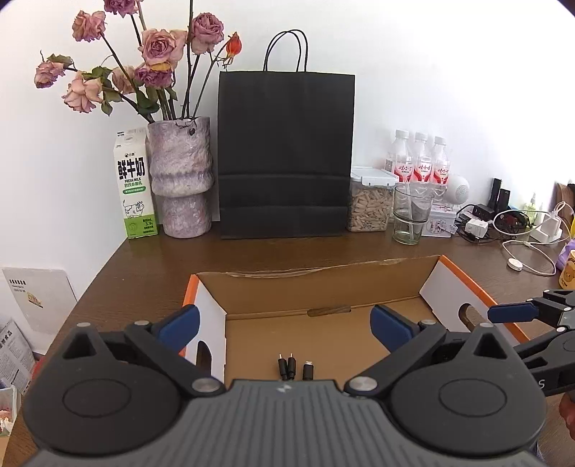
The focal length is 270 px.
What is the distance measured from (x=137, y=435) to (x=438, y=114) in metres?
0.77

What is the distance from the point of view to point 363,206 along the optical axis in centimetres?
54.1

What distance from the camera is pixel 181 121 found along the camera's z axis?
42.1 cm

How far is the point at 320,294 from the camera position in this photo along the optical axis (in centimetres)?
32.9

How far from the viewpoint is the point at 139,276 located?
1.321ft

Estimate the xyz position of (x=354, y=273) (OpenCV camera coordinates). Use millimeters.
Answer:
(85, 41, 321)

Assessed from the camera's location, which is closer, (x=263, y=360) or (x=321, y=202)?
(x=263, y=360)

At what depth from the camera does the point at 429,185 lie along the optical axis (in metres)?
0.59

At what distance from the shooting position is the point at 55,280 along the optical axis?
25.72 inches

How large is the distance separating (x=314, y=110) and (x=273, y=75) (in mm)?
99

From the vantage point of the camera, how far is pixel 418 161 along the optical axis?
574 mm

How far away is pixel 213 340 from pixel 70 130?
0.65 meters

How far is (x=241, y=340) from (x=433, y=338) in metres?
0.25

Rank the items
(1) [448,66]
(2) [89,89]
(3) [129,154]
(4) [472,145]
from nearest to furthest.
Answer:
(2) [89,89], (3) [129,154], (1) [448,66], (4) [472,145]

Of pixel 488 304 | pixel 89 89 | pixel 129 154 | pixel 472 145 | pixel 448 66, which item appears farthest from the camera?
pixel 472 145

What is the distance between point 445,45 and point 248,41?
51.3 cm

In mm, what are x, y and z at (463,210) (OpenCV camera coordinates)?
(522, -88, 658)

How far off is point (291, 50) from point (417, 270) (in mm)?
497

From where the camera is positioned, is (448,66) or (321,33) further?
(448,66)

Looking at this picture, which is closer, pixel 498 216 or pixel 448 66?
pixel 448 66

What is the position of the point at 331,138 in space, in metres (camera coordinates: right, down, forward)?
(0.085, -0.190, 0.468)

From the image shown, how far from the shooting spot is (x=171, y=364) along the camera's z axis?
0.217ft

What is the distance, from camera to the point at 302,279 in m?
0.31
